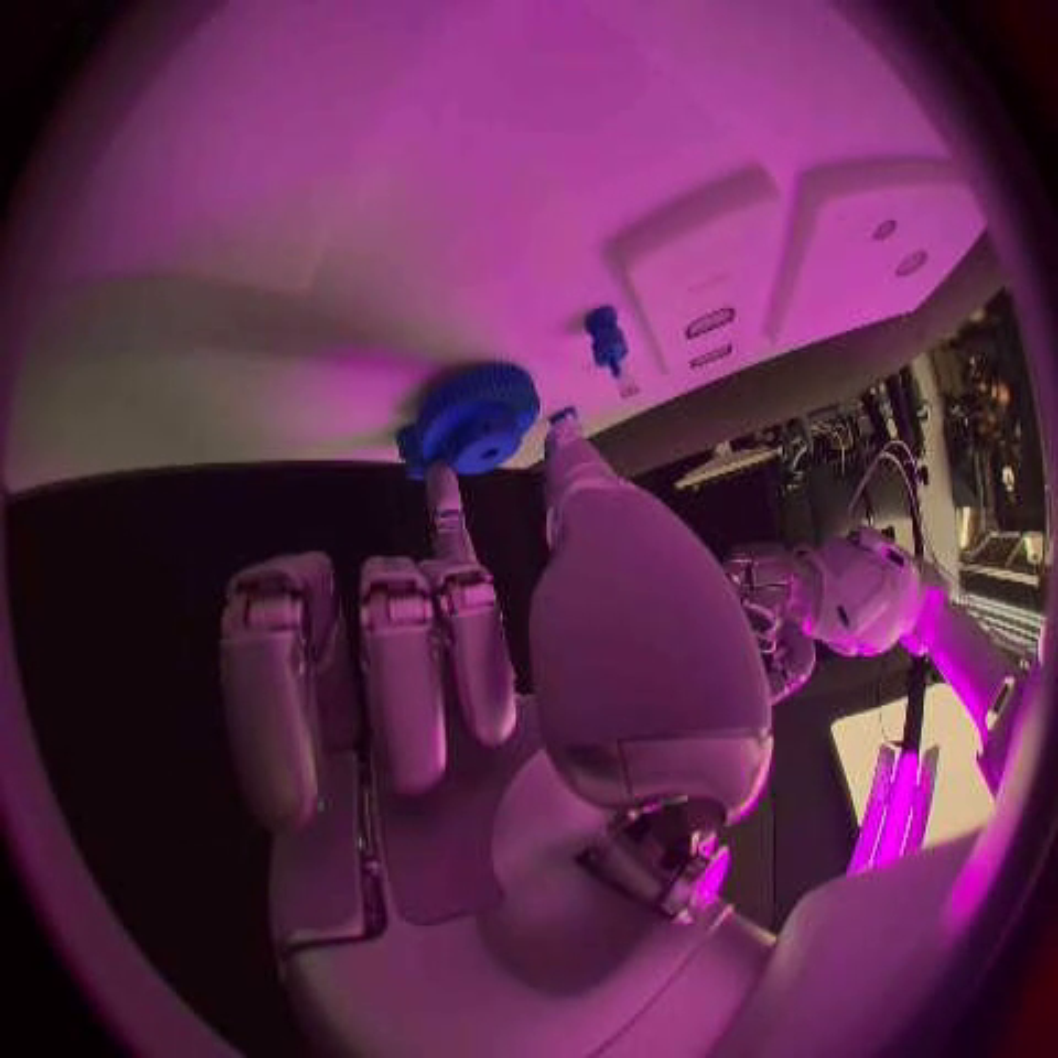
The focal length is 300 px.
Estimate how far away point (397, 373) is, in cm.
10.4
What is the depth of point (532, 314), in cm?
9.6
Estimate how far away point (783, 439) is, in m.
1.059
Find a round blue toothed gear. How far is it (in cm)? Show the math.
Position in the image: (479, 417)
Opposite edges: (447, 379), (492, 468)
Size in the image = √((492 - 447)² + (468 - 379)²) = 100 px
Real size ≈ 4.3 cm
Distance = focal length · real size / size in the image = 300 · 4.3 / 100 = 12.9 cm
